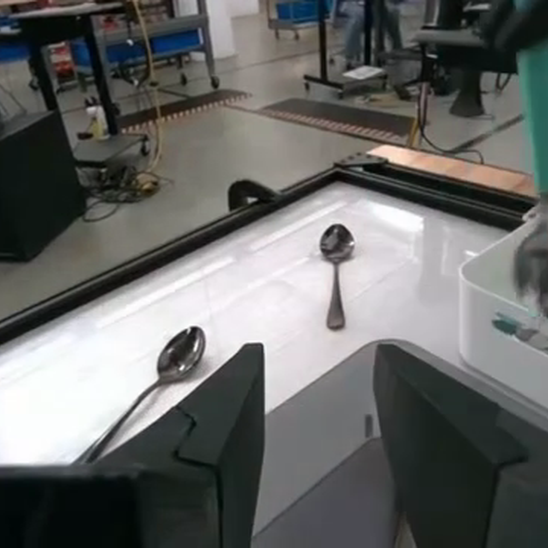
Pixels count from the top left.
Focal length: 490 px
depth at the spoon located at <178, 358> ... 42.3 centimetres
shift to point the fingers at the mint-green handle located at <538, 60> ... right 11.1 centimetres, up 7.3 centimetres
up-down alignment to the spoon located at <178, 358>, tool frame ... down 15.4 centimetres
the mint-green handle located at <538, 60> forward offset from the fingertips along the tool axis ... 15.2 centimetres
